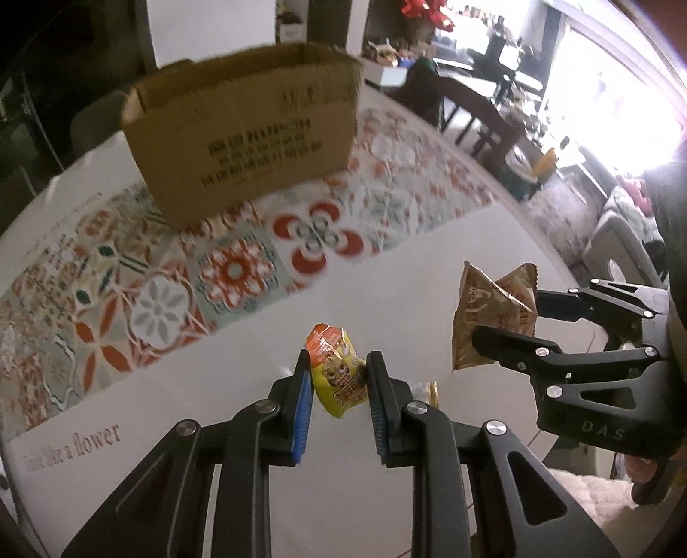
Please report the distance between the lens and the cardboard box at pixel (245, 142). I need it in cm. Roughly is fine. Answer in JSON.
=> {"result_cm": 20}
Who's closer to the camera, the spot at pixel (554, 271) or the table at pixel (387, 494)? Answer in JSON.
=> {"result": "table at pixel (387, 494)"}
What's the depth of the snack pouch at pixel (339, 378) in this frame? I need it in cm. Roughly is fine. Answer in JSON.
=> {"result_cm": 11}
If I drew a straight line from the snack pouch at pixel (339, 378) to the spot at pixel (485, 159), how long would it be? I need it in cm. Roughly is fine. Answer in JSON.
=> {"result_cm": 55}
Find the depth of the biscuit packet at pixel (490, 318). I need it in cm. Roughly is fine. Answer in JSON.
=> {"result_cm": 13}
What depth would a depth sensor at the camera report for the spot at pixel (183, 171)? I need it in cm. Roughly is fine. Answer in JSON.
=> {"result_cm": 19}
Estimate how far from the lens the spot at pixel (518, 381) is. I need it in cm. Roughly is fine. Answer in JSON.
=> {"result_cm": 21}
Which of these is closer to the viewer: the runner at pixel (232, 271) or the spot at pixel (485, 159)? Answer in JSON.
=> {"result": "runner at pixel (232, 271)"}
